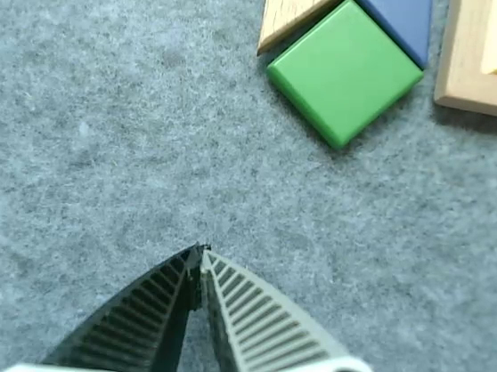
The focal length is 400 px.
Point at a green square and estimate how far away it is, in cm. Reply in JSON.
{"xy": [342, 75], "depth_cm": 12.7}
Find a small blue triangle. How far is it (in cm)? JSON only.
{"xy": [397, 4], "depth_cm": 12.8}
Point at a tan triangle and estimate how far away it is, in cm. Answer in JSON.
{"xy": [293, 2], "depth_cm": 12.9}
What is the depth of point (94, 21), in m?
0.142
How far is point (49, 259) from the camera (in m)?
0.136
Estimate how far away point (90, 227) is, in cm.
13.6
